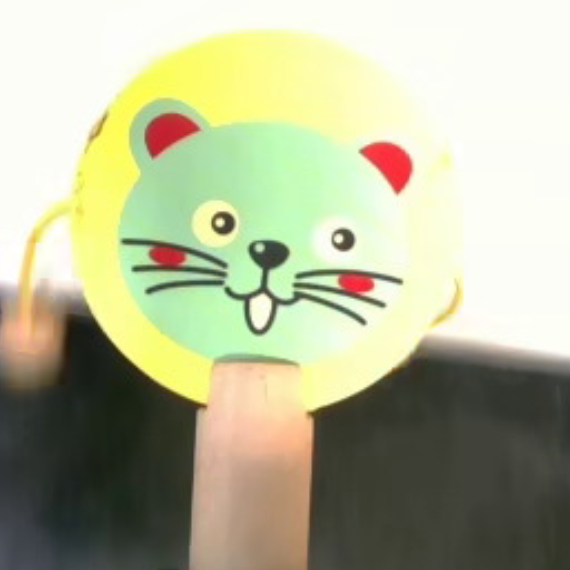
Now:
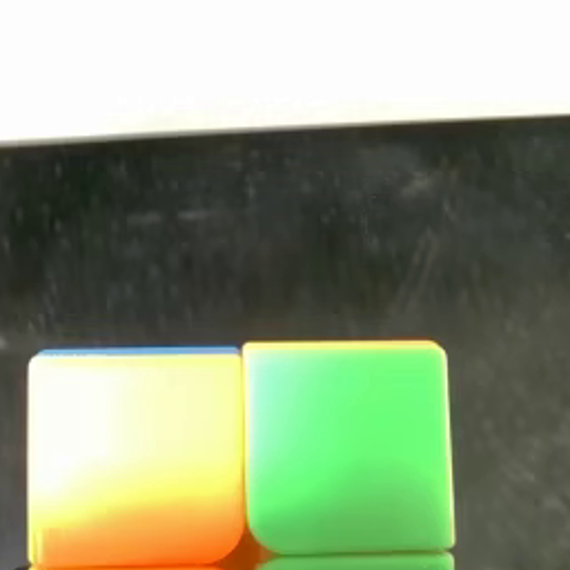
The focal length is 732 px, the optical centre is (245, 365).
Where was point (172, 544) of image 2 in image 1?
out of view
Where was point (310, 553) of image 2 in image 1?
out of view
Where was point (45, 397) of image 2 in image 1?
moved
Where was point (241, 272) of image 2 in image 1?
out of view
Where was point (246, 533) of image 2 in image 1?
out of view
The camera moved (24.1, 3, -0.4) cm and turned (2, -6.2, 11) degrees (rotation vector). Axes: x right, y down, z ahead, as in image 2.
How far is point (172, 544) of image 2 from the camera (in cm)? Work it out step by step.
Same point in image 1: out of view, so can't triangulate
Depth by eye ≈ 8.4 cm
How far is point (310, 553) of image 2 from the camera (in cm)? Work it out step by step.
Same point in image 1: out of view, so can't triangulate
Depth by eye ≈ 8.5 cm
